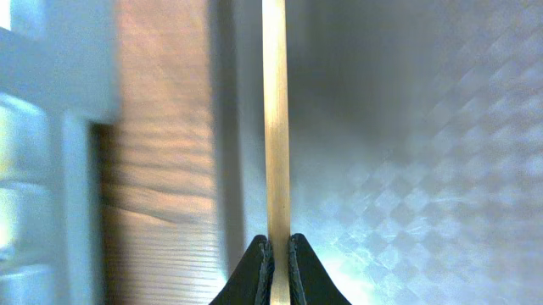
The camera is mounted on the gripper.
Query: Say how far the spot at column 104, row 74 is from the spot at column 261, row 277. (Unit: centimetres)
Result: approx. 18.8 centimetres
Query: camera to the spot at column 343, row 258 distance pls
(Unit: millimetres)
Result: approx. 177 millimetres
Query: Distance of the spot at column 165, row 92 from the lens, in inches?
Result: approx. 7.5 inches
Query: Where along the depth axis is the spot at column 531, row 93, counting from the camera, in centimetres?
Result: approx. 16.5 centimetres
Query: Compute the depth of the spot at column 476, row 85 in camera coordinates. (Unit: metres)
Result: approx. 0.168 metres
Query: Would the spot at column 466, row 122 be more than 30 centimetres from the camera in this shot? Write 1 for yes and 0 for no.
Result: 0
